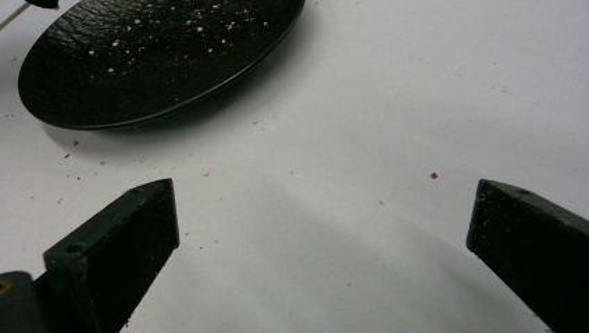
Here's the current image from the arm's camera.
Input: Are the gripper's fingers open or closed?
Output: Open, spread apart
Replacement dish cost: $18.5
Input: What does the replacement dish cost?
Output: The replacement dish costs $18.5.
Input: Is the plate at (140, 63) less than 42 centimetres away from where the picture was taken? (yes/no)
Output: yes
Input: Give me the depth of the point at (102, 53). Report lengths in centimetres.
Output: 22.6 centimetres
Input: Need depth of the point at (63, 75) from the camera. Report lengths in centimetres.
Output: 20.9 centimetres
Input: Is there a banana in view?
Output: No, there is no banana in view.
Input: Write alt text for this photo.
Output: A dark, shallow dish dotted with crumbs sits on a white surface beyond two black gripper fingers.
